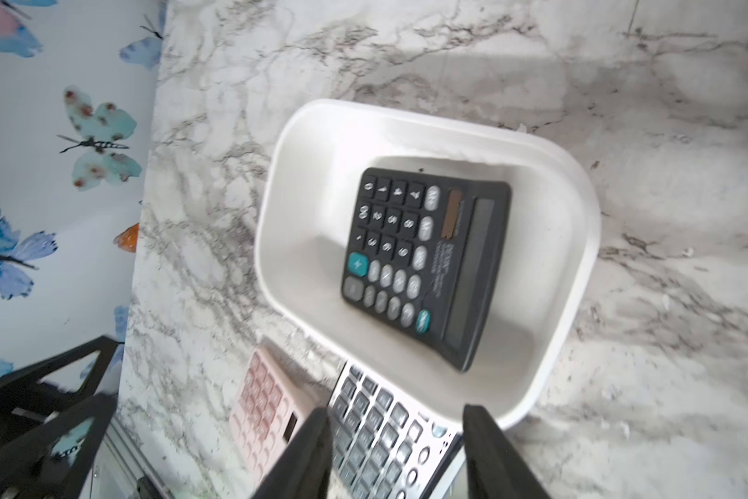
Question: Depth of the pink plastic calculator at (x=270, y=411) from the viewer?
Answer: Approx. 32.4 centimetres

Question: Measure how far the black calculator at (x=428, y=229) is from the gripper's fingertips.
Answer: Approx. 13.8 centimetres

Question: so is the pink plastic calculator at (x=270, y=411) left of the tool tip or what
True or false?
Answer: True

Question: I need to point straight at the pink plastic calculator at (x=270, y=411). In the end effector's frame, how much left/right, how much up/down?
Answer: Left: 12.7 centimetres, down: 19.6 centimetres

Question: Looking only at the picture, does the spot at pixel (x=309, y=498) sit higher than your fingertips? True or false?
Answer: False

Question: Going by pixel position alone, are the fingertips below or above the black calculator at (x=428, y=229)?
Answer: Below

